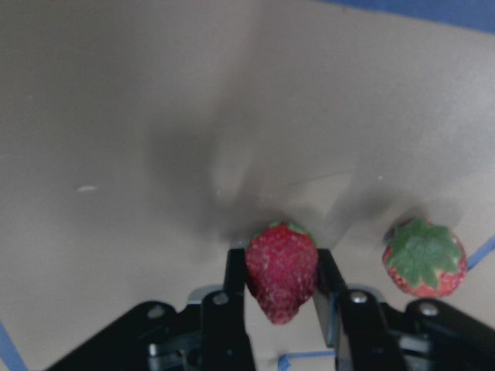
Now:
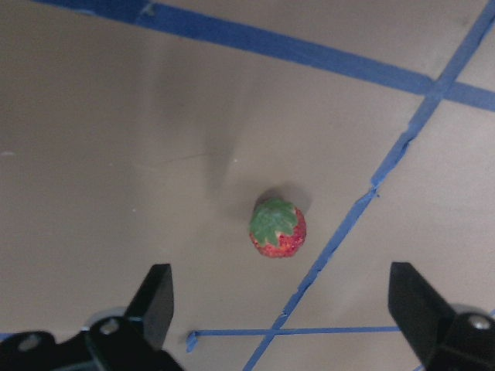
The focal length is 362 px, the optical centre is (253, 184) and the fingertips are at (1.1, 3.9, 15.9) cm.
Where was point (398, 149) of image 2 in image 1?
out of view
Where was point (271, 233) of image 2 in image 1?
[428, 271]
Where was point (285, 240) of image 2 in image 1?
[447, 280]
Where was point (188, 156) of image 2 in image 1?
[319, 176]
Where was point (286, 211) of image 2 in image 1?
[446, 241]
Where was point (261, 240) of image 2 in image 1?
[414, 280]
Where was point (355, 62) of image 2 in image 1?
out of view
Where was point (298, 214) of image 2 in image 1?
[458, 243]
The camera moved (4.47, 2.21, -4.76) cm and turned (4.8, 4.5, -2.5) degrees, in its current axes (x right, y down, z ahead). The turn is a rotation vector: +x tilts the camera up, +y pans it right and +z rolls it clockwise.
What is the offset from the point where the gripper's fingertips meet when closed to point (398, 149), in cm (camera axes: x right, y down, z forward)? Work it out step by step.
Match in image 1: out of view, so can't triangulate
Estimated depth ≈ 19.6 cm
Right of the camera = (x - centre x) × depth / focal length = (398 - 253) × 19.6 / 362 = 7.9 cm
Down from the camera = (y - centre y) × depth / focal length = (149 - 184) × 19.6 / 362 = -1.9 cm
From the fingertips = (right, down, depth) - fingertips = (7.9, -1.9, 19.6) - (1.1, 3.9, 15.9) = (6.8, -5.8, 3.7) cm
Would closing now pinch that exact spot? no
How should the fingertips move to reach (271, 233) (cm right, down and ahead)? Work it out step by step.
Match in image 1: (428, 271)
Lens distortion: small
Without the rotation = (428, 271) rotated by (-4.8, -4.5, 2.5) degrees = (393, 307)
Parallax in x = 393 - 271 = 122 px
Pixels from centre = 393 - 253 = 140 px
Depth = (focal length × move right - pixels from centre × move ahead) / parallax = (362 × 4.47 - 140 × (-4.76)) / 122 = (1618.14 - (-666.4)) / 122 = 2284.54 / 122 = 18.7 cm
Right of the camera = (x - centre x) × depth / focal length = (271 - 253) × 18.7 / 362 = 0.9 cm
Down from the camera = (y - centre y) × depth / focal length = (233 - 184) × 18.7 / 362 = 2.5 cm
From the fingertips = (right, down, depth) - fingertips = (0.9, 2.5, 18.7) - (1.1, 3.9, 15.9) = (-0.2, -1.4, 2.8) cm
Would closing now pinch that exact spot? no
